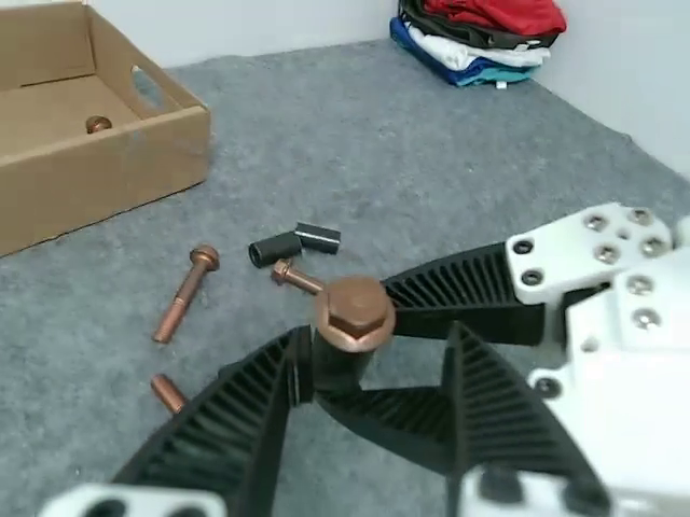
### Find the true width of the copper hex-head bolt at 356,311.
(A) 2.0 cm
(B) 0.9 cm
A

